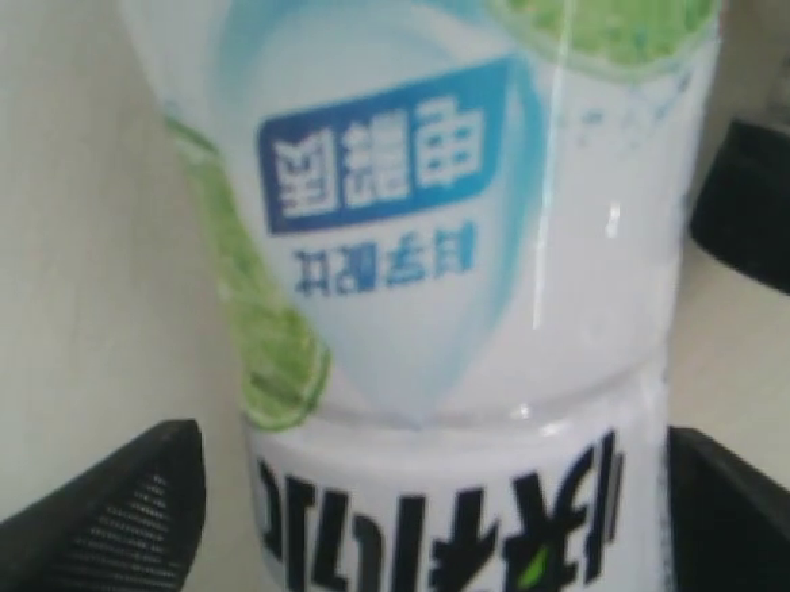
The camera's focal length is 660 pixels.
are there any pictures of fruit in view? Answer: yes, there are green lime slices printed on a label.
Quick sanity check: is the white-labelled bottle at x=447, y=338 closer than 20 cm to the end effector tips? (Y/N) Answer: Y.
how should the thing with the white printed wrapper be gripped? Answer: hold it around its sides firmly enough that it won't slip, but don't squeeze so hard that it dents.
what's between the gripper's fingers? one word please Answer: bottle
